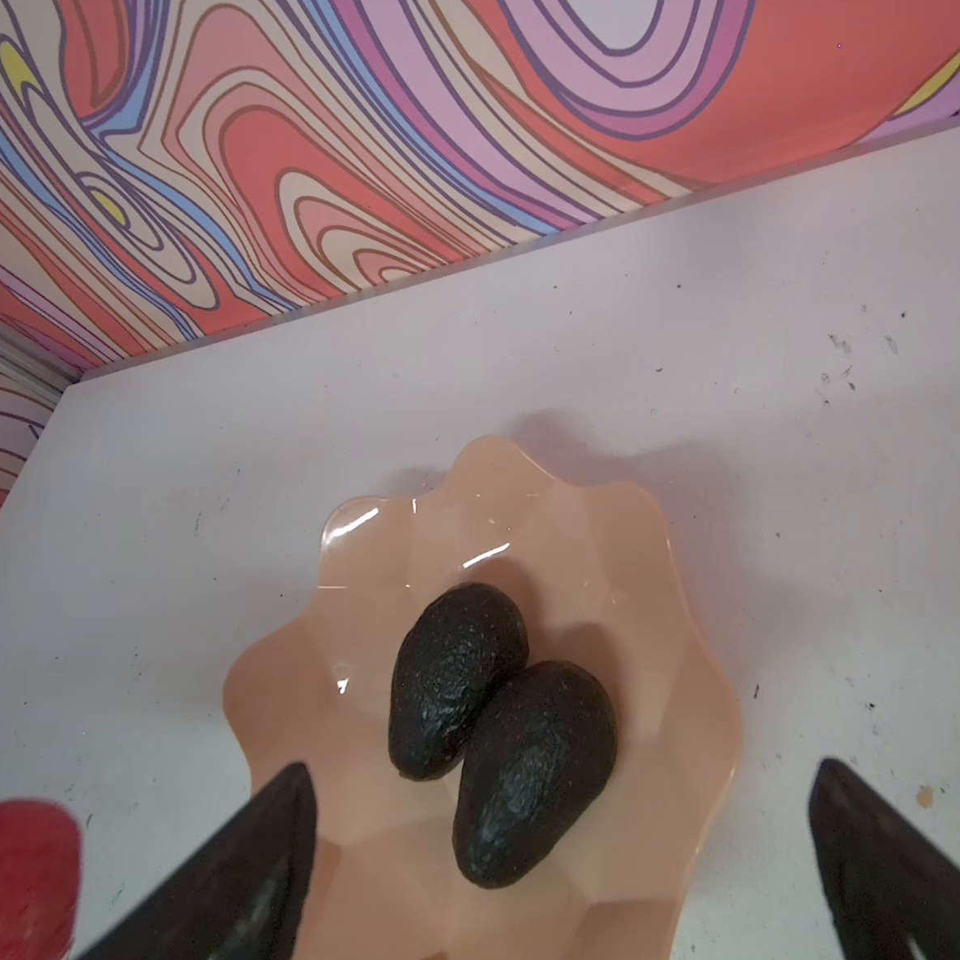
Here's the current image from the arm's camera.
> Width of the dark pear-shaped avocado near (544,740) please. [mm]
54 mm
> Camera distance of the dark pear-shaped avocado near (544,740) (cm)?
22.5 cm
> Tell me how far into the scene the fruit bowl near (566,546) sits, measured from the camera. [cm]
29.3 cm
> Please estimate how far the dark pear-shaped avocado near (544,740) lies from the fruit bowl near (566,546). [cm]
9.6 cm
